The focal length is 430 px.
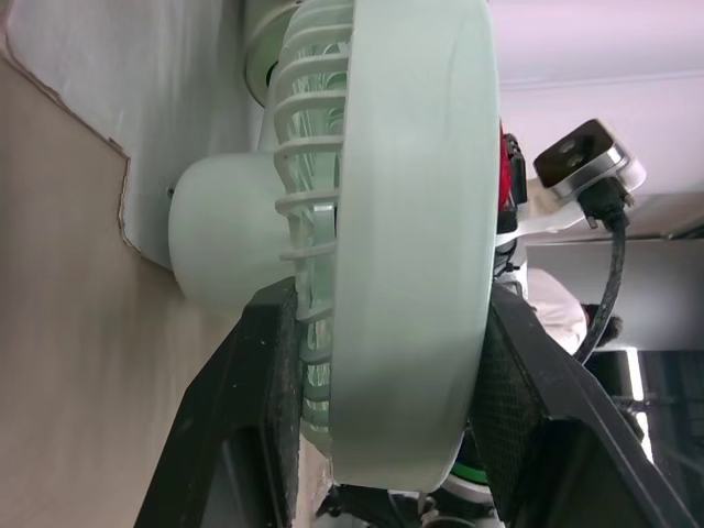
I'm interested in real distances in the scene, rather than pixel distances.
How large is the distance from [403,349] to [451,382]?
0.010 m

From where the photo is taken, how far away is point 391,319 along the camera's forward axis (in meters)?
0.068

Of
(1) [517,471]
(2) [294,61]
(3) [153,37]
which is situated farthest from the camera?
(3) [153,37]

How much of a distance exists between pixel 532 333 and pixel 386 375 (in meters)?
0.024

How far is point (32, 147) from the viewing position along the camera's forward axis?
8.1 cm

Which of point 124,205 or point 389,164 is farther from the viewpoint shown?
point 124,205

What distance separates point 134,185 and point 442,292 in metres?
0.086

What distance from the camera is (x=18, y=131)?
0.079 meters

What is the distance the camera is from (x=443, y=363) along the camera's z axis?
0.226 feet

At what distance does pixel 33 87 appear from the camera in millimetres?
82

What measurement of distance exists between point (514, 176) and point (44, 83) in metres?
0.219

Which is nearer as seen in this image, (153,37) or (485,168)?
(485,168)

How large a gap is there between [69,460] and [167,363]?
0.037m

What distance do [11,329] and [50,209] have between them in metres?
0.024

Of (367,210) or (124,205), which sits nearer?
(367,210)

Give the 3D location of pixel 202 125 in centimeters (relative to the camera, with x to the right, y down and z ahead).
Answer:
(-5.2, -4.7, 15.0)

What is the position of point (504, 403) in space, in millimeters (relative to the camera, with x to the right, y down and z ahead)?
(23, 21, 64)

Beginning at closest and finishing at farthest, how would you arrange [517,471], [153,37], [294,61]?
[517,471], [294,61], [153,37]

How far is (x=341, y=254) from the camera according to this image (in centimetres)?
6.6

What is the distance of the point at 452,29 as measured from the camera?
0.238 feet

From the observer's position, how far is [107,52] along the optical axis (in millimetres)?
101

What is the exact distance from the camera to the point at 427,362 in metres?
0.069

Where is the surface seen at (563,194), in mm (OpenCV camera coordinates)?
(111, -35, 227)
